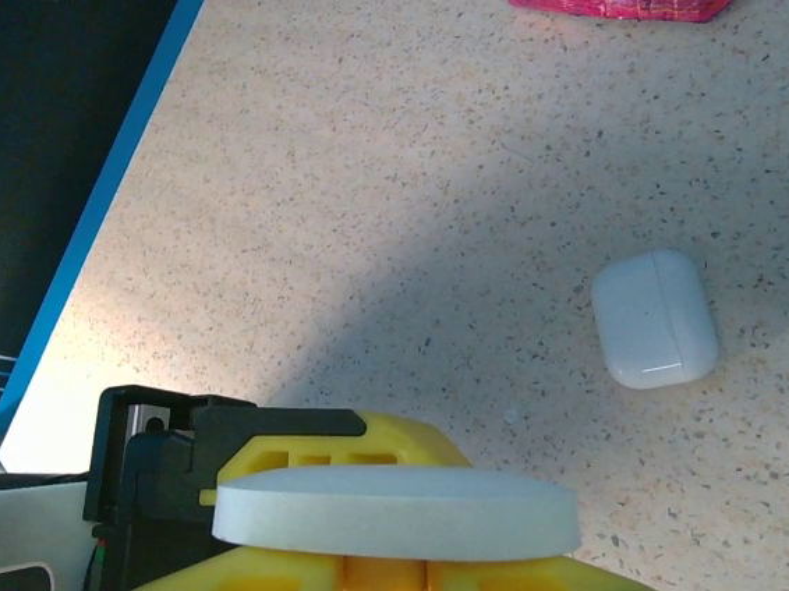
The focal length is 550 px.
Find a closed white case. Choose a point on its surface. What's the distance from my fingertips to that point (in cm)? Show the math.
Where the fingertips would meet: at (386, 542), depth ≈ 9.3 cm
Closed white case: at (651, 317), depth ≈ 23.2 cm
Forward = object depth − fingertip depth = 23.2 − 9.3 = 13.9 cm
Right of the fingertips ≈ 11.5 cm
Down from the fingertips ≈ -4.4 cm
Distance = √(forward² + right² + down²) = √(13.9² + 11.5² + (-4.4)²) = 18.6 cm
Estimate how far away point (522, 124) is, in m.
0.309
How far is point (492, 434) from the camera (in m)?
0.279
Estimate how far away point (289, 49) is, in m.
0.439
